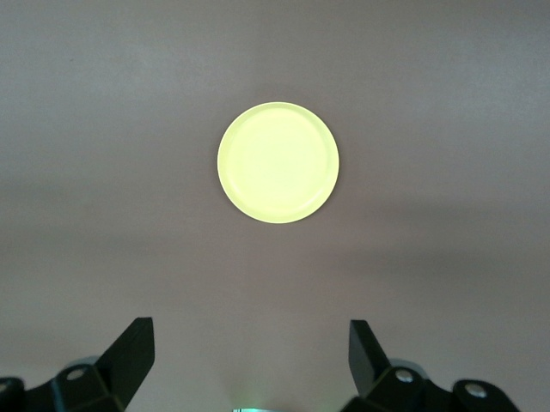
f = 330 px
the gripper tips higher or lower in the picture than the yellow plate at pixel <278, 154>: Lower.
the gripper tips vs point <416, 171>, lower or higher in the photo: Lower.
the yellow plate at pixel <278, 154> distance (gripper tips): 38.3 centimeters.
